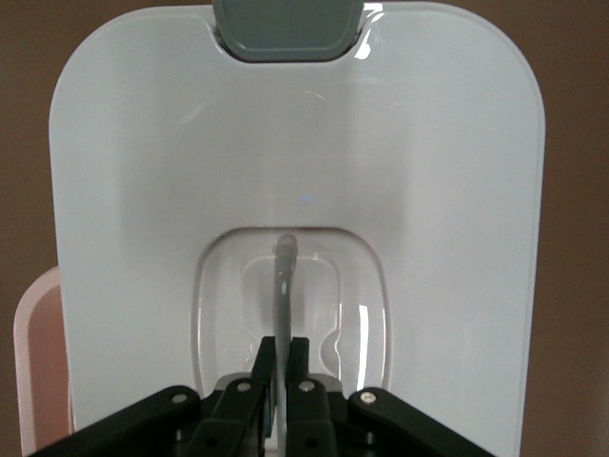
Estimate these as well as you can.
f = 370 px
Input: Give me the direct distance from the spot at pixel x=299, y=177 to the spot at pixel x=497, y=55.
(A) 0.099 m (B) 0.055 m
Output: A
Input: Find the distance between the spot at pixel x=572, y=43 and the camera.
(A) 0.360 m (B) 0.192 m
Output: A
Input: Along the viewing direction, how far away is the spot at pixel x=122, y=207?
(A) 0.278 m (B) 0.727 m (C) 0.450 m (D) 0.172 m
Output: D
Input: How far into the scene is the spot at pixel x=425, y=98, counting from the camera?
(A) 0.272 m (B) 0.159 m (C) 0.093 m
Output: B
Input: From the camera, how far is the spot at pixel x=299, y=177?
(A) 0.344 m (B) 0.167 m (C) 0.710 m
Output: B
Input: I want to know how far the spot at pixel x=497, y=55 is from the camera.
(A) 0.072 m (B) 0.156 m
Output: B
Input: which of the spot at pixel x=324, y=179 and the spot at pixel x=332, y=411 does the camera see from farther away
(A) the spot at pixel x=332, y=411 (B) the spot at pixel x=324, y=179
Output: B
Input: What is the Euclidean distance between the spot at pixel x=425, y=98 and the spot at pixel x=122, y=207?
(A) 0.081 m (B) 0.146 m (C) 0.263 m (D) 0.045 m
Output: B
